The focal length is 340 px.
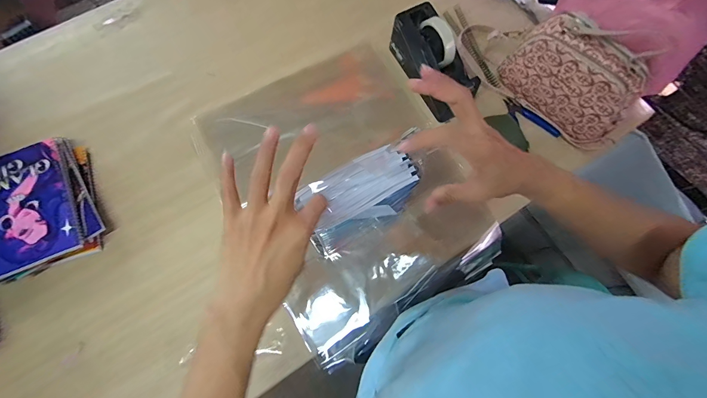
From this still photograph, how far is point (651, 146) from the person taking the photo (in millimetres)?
797

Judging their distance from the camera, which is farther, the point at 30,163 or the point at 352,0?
the point at 352,0

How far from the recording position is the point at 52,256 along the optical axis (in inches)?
21.29

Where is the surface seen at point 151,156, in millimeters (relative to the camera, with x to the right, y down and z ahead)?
(-387, -81, 646)

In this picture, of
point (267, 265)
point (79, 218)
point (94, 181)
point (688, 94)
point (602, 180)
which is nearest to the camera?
point (267, 265)

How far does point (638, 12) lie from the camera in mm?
571

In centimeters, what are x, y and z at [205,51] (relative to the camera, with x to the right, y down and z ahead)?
(-31.4, -31.1, 71.1)

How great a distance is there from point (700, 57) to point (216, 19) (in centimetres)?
96.5

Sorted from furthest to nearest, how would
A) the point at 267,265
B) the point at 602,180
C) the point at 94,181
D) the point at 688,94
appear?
the point at 602,180
the point at 688,94
the point at 94,181
the point at 267,265

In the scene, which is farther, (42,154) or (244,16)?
(244,16)

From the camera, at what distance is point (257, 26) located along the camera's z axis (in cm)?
73.3

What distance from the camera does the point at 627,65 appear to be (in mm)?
548

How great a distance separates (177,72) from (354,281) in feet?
1.829

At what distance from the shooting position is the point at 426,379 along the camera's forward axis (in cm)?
23.6

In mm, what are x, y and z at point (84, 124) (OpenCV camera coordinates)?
(-529, -147, 662)

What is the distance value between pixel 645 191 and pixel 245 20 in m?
1.047

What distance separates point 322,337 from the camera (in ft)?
1.847

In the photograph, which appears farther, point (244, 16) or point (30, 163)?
point (244, 16)

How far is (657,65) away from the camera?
577 mm

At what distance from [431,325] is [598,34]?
555 mm

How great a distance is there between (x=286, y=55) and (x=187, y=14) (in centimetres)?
22.7

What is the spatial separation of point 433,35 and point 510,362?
1.847 ft

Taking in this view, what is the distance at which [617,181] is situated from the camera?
88.3 centimetres
